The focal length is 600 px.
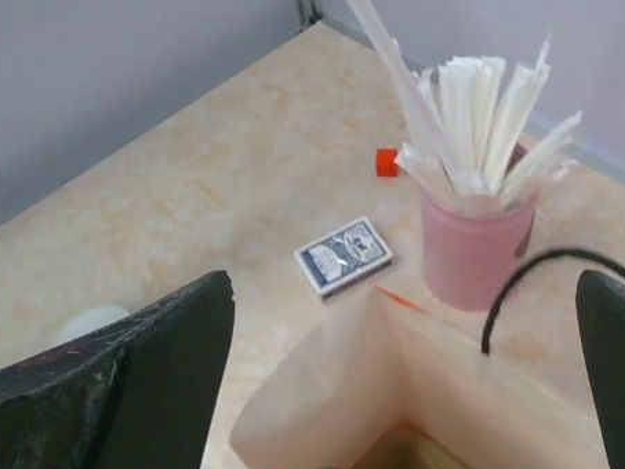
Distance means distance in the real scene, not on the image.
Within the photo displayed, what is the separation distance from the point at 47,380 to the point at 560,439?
29.0 centimetres

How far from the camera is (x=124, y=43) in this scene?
2.685ft

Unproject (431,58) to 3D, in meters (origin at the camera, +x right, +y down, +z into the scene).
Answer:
(0.171, -0.254, 0.835)

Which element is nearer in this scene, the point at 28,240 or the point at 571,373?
the point at 571,373

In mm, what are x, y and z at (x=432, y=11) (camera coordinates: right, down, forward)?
(161, -299, 772)

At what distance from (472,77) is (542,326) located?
0.855ft

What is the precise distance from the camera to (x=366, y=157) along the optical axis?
0.750 m

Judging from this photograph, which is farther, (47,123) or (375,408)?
(47,123)

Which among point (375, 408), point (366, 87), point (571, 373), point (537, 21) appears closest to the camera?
point (375, 408)

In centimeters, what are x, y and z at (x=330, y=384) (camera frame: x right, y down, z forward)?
(1.1, 8.2, 33.7)

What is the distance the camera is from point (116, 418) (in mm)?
97

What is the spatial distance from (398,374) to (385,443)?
4.88 inches

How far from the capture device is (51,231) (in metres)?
0.765

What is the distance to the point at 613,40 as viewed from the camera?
584 millimetres

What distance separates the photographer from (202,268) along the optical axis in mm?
692

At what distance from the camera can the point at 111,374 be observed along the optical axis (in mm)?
96

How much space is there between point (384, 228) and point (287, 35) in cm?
45.9

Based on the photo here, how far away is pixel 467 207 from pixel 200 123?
1.541ft

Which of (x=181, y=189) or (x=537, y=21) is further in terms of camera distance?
(x=181, y=189)

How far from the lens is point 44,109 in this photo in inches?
31.57

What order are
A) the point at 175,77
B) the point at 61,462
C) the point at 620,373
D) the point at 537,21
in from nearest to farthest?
1. the point at 61,462
2. the point at 620,373
3. the point at 537,21
4. the point at 175,77

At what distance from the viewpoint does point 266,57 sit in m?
0.903

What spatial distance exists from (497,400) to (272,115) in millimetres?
577
